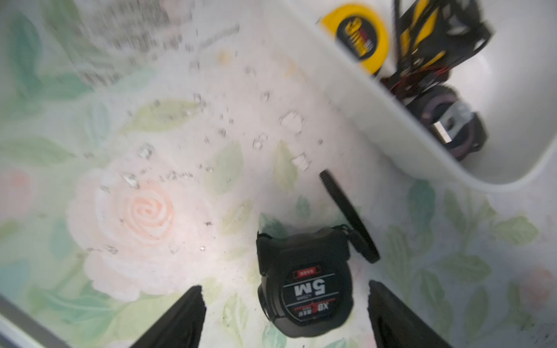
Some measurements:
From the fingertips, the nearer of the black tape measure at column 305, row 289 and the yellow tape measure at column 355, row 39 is the black tape measure.
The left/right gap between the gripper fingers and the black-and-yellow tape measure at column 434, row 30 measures 12.2 centimetres to the right.
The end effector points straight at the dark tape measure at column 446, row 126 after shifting 12.9 centimetres to the right and 5.4 centimetres up.
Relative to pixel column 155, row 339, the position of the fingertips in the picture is higher.
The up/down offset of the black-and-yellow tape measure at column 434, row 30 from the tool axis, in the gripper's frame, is 11.9 centimetres up.
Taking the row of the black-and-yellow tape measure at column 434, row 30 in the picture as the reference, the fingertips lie below it.
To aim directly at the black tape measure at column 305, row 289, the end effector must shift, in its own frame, down.
